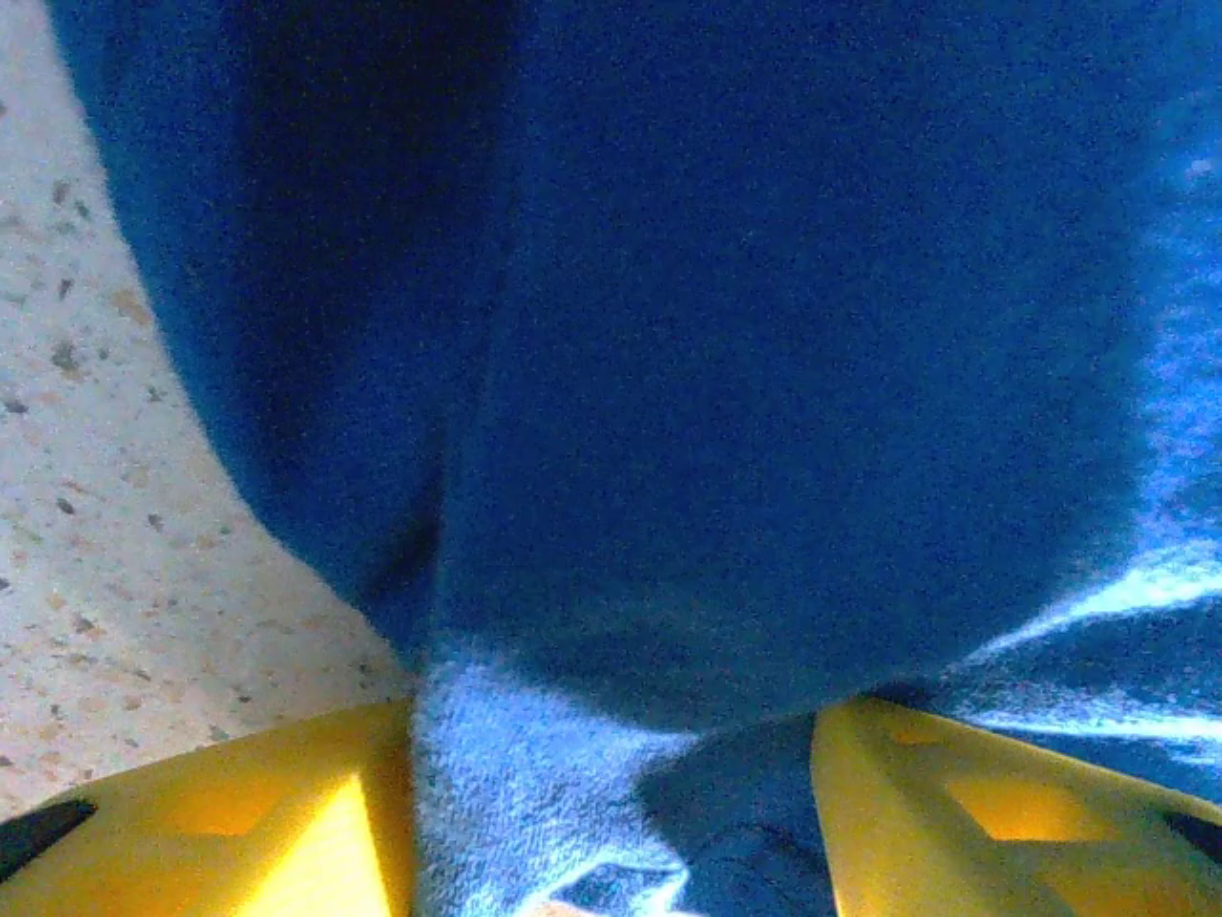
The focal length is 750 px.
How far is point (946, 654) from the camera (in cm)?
7.8
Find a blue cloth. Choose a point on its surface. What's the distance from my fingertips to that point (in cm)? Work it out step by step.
Where the fingertips would meet: at (621, 730), depth ≈ 9.3 cm
Blue cloth: at (697, 362), depth ≈ 6.4 cm
Ahead = object depth − fingertip depth = 6.4 − 9.3 = -2.9 cm
Right of the fingertips ≈ 0.6 cm
Down from the fingertips ≈ -4.2 cm
Distance = √(ahead² + right² + down²) = √((-2.9)² + 0.6² + (-4.2)²) = 5.1 cm
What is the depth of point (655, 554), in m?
0.07
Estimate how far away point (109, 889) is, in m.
0.06
